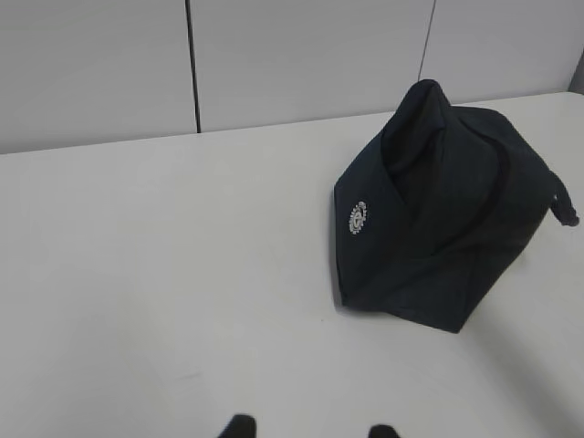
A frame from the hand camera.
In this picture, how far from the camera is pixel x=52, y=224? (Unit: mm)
~469mm
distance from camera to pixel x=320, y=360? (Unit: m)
~0.380m
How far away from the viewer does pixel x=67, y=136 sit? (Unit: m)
~0.595m
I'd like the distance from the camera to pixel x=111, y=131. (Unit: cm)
~61.0cm
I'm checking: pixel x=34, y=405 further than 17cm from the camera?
yes
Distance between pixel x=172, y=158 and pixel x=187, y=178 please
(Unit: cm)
~4.3cm
